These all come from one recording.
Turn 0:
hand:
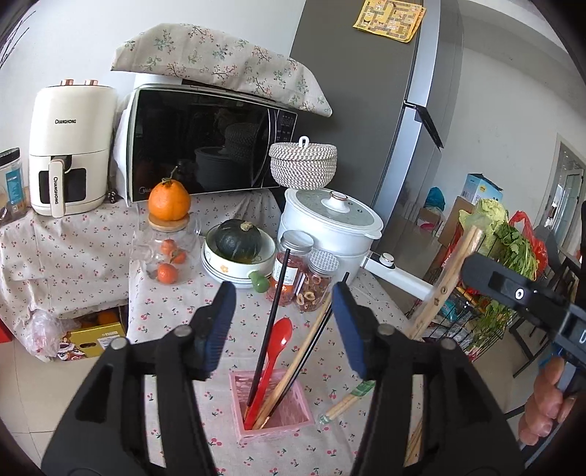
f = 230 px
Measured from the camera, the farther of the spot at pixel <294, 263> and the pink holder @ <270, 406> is the spot at pixel <294, 263>.
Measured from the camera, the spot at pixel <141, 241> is 14.1 inches away.
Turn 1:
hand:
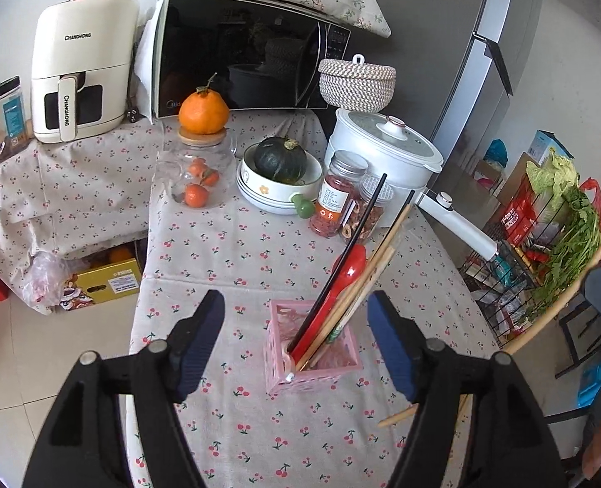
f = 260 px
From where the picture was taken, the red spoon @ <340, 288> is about 9.2 inches away.
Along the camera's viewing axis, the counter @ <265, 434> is 8.7 inches out.
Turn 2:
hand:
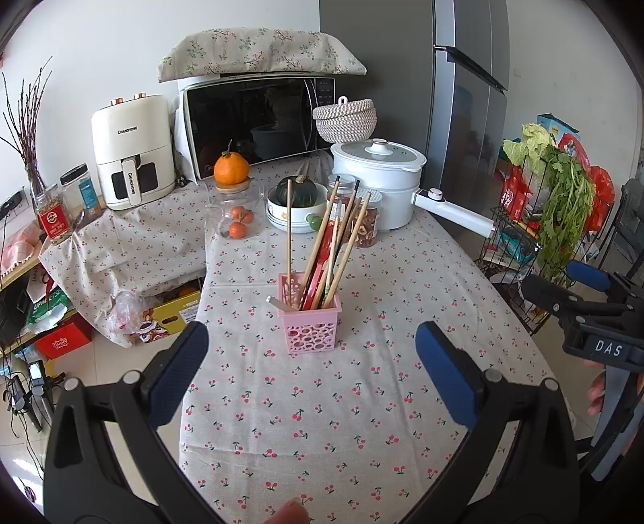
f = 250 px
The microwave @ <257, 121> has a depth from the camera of 23.2 inches.
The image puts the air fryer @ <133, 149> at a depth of 18.1 inches.
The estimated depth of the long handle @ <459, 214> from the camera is 18.7 inches.
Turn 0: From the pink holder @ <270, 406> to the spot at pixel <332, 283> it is 12.5 inches.
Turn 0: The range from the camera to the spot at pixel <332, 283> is 18.9 inches.
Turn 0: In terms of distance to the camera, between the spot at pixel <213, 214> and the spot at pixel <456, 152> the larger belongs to the spot at pixel <456, 152>.
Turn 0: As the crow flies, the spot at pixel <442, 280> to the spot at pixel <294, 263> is 11.8 inches.
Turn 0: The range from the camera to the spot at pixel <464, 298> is 16.7 inches.
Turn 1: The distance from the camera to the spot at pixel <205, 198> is 16.6 inches.
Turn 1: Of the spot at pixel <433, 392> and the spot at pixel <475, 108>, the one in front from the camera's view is the spot at pixel <433, 392>.
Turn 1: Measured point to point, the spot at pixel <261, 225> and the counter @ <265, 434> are 12.8 inches apart.
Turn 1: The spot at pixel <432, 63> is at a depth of 19.7 inches.
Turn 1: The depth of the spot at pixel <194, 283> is 12.8 inches.
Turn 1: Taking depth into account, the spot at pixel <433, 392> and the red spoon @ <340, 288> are 7.0 inches apart.
